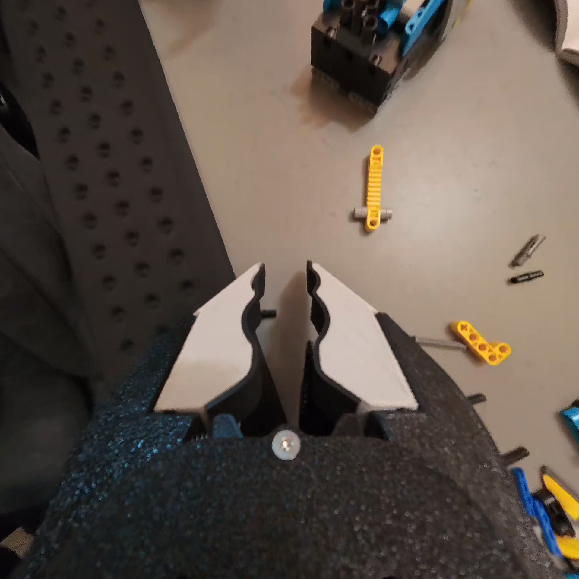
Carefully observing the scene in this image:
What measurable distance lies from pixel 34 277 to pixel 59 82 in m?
0.135

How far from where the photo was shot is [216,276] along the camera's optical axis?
0.501ft

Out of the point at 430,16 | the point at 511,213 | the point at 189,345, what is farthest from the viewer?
the point at 511,213

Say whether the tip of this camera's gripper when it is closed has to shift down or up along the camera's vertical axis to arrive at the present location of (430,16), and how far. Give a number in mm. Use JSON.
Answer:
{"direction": "up", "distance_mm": 132}

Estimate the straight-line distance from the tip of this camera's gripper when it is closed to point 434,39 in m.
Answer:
0.183

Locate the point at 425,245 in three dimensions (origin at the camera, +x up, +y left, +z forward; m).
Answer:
(0.029, -0.090, 0.160)

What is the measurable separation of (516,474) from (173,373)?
201 millimetres

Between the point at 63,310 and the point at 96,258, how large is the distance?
3.9 cm

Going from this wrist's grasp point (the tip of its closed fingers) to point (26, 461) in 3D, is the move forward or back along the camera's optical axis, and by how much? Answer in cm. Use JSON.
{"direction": "forward", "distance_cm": 2.0}

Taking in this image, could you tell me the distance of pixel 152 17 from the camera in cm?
18.7

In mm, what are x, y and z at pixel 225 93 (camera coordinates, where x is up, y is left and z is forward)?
(144, 47, 178)

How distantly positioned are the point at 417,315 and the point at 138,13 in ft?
0.969

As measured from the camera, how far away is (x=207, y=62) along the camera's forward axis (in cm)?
18.1

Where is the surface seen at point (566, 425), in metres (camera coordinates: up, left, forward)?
(-0.082, -0.166, 0.146)

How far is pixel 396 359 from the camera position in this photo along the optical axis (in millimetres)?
75

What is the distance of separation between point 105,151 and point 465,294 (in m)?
0.252

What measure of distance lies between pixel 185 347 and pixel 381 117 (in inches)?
7.52

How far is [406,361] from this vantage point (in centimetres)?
7.5

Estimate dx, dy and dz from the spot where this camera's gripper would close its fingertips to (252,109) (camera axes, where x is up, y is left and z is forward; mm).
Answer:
(115, 26, 24)

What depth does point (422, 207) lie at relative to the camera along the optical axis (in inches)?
6.38

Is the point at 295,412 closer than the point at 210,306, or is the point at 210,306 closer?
the point at 210,306

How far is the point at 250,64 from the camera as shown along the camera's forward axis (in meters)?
0.178

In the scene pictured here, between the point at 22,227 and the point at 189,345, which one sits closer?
the point at 189,345

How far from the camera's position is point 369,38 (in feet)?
0.416

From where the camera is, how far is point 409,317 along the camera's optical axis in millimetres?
158

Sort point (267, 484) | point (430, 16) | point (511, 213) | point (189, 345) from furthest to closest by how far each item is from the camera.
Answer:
point (511, 213), point (430, 16), point (189, 345), point (267, 484)

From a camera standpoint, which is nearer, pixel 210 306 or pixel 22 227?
pixel 210 306
